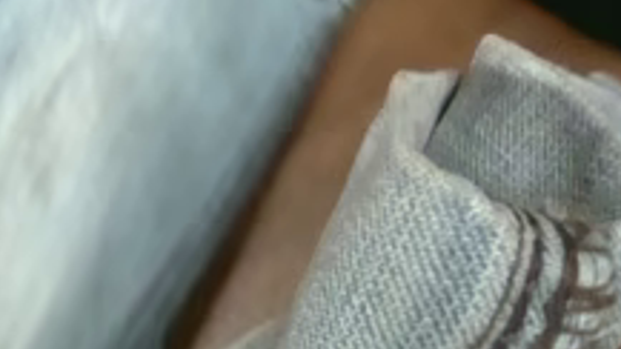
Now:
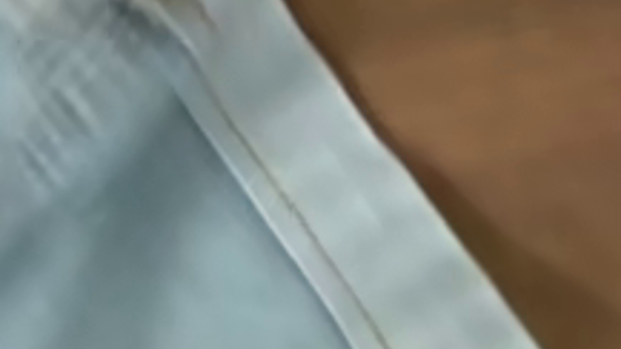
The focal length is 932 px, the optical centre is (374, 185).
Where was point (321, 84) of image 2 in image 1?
out of view
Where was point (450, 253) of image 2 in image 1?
out of view
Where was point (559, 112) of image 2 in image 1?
out of view
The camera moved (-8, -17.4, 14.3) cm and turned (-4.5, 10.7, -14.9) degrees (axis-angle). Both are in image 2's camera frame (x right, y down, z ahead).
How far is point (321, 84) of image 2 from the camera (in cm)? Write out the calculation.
In image 1: out of view, so can't triangulate
Estimated depth ≈ 23.2 cm
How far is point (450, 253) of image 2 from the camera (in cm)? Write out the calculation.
In image 1: out of view, so can't triangulate
Estimated depth ≈ 22.7 cm
